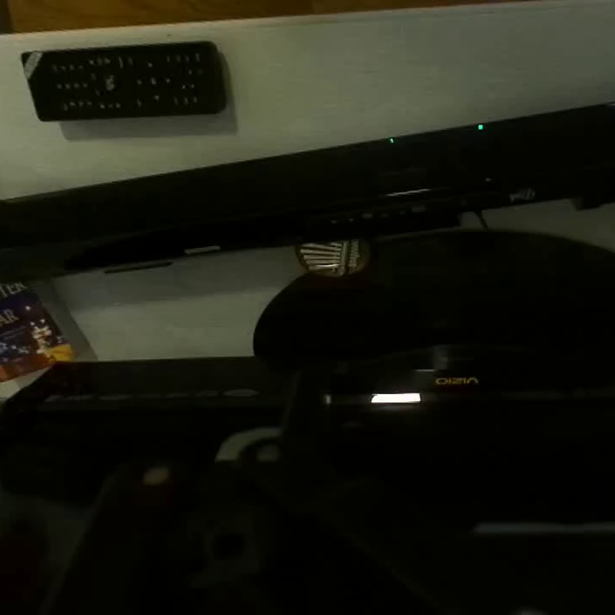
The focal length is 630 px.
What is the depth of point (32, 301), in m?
0.60
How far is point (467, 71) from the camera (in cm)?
49.6
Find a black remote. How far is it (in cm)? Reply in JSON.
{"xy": [141, 79], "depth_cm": 50.6}
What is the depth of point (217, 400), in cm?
50.4
